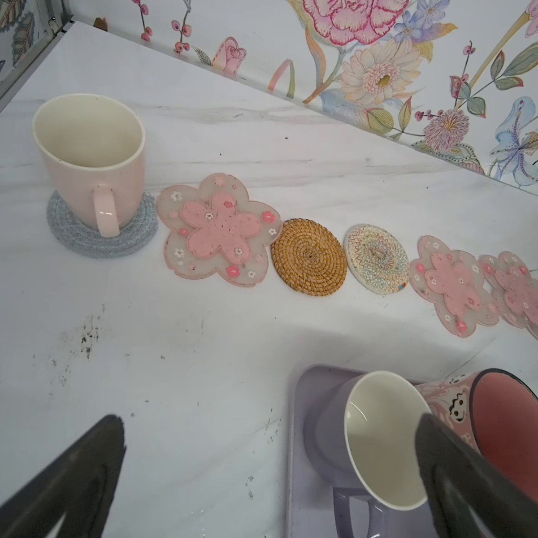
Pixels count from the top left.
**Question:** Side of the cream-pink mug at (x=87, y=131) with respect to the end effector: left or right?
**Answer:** I'm going with left.

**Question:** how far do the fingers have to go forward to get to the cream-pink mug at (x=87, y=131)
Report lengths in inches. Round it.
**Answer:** About 9 inches, forward only.

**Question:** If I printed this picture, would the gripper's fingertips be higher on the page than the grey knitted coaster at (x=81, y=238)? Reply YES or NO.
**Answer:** NO.

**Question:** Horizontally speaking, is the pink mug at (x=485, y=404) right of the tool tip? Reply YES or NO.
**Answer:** YES

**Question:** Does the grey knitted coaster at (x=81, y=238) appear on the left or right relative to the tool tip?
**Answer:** Left, as far as I can tell.

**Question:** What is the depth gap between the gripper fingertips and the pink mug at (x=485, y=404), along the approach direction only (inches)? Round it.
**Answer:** 5 inches ahead.

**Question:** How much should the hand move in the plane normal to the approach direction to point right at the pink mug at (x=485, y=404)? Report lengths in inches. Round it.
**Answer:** You'd move 8 inches right and 6 inches down.

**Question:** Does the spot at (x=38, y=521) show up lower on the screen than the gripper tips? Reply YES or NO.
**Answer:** YES.

